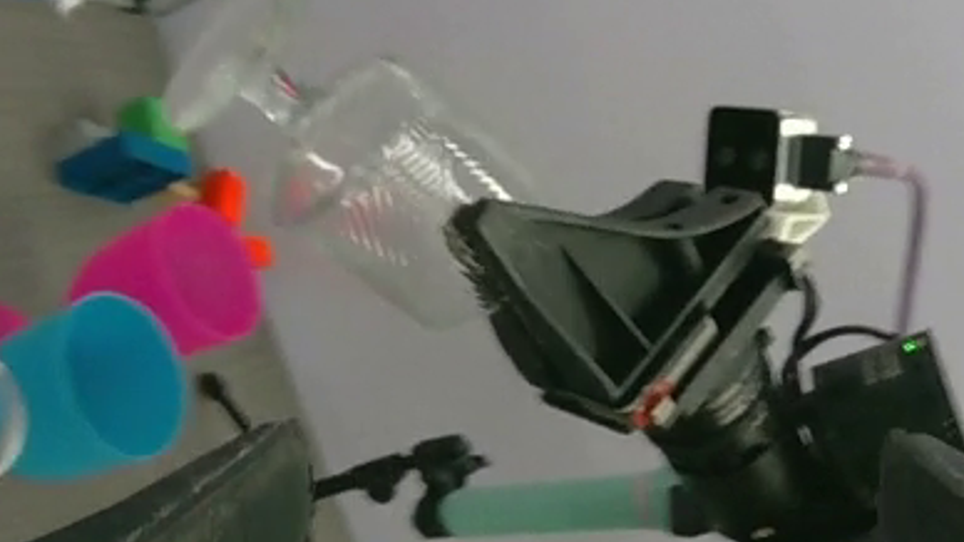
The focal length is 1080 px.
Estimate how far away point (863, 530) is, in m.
0.449
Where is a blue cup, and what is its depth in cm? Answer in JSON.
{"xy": [108, 331], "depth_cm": 55.3}
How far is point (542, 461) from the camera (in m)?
0.933
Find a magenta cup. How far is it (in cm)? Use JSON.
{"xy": [172, 264], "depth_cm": 63.2}
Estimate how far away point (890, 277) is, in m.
0.842
